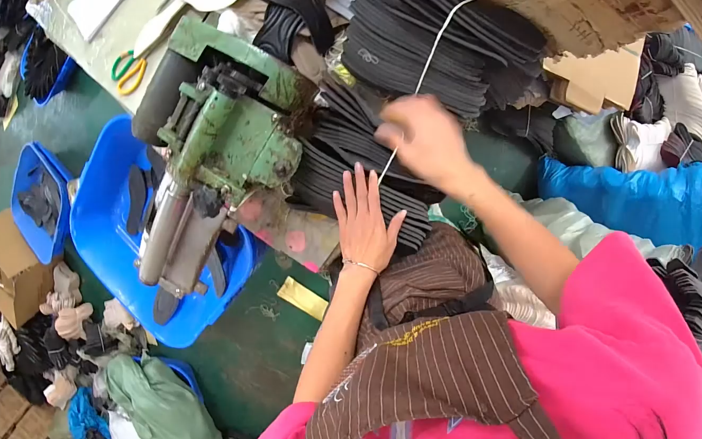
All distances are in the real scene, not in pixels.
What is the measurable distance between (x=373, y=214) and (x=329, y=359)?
224 mm

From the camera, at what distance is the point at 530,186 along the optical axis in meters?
1.265

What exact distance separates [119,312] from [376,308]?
1.767 m

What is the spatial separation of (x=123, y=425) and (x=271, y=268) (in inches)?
67.44

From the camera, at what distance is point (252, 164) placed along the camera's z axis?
41.8 centimetres

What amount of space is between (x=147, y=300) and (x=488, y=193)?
39.81 inches

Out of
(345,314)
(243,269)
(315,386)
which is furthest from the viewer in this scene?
(243,269)

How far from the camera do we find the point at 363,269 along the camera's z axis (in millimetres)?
468

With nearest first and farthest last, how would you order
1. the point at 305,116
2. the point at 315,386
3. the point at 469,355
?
the point at 469,355, the point at 315,386, the point at 305,116

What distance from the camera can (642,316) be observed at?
15.7 centimetres

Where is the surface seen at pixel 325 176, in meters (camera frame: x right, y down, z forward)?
(-0.041, -0.068, 0.509)

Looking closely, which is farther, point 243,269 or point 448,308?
point 243,269

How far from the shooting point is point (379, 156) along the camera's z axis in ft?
1.706

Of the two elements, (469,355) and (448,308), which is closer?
(469,355)

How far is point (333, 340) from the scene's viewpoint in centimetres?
41.4

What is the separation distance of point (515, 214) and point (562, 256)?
2.86 inches

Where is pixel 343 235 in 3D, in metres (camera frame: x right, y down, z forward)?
(-0.012, 0.024, 0.505)

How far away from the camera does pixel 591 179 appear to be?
3.182 feet

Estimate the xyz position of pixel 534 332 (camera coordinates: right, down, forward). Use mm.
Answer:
(136, 82, 202)

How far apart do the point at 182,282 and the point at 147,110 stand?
285 millimetres

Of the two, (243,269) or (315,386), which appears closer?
(315,386)

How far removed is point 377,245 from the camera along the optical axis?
0.483 meters

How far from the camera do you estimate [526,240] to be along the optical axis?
322 mm
